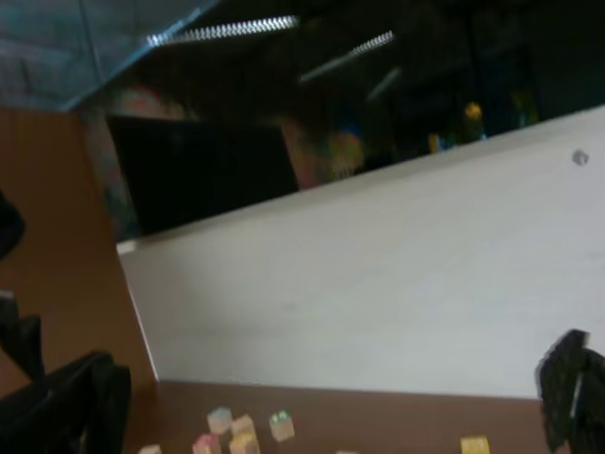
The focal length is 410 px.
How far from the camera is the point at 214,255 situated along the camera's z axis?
94.8cm

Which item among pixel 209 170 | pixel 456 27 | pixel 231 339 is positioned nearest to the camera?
pixel 231 339

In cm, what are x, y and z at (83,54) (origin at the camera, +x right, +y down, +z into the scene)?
(-145.2, -114.5, 275.3)

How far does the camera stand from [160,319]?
43.47 inches

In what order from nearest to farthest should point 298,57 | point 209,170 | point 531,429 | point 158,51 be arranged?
point 531,429
point 209,170
point 298,57
point 158,51

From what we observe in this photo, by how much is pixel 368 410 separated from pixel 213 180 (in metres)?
1.339

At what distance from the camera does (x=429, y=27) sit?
206.3 cm

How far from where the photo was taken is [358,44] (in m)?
2.296

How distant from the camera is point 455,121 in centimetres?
205.5

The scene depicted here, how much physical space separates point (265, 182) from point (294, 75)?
864 millimetres

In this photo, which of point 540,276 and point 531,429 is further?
point 540,276

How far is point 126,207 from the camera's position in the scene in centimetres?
146.8

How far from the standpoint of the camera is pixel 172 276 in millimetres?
1048

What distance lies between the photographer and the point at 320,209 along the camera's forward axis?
766 millimetres

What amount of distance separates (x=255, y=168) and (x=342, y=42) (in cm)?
94.8

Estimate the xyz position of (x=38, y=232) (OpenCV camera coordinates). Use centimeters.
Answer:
(-65.0, 1.4, 102.7)

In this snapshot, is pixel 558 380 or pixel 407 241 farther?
pixel 407 241

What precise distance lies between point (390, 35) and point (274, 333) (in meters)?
1.895

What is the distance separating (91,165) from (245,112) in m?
1.770

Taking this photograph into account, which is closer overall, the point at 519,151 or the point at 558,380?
the point at 558,380

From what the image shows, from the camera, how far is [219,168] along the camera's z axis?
187.5 cm

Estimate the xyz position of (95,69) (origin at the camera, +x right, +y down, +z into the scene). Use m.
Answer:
(-1.405, -1.066, 2.810)

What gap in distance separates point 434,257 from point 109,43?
2.826 metres
